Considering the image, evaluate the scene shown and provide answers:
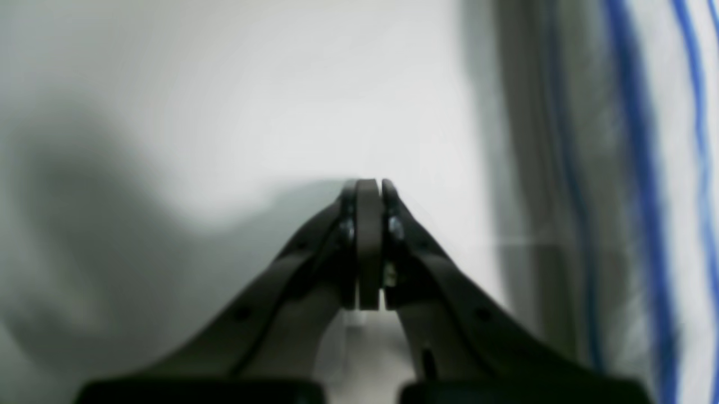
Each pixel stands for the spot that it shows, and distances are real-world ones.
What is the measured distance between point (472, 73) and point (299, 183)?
0.081m

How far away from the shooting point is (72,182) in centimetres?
12.8

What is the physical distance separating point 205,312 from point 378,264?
8.0cm

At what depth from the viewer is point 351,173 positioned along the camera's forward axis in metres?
0.121

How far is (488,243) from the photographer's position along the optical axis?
0.404ft

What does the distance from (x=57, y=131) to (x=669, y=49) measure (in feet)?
0.769

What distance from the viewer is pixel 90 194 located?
0.419 feet

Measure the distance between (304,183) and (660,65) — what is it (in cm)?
13.1

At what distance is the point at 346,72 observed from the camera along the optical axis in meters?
0.121

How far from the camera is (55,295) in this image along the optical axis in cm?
12.8

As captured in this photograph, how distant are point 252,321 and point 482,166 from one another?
0.100m

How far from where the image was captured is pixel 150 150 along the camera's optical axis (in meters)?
0.125

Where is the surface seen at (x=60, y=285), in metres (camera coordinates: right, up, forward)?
(-0.130, -0.034, 0.128)

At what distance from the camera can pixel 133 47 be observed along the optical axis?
12.4 centimetres

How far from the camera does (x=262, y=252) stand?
122mm

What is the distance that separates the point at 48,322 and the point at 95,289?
25 millimetres

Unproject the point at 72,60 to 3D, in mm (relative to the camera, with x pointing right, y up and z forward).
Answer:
(-122, 60, 124)

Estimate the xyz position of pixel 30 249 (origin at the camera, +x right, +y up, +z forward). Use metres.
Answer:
(-0.142, -0.019, 0.126)
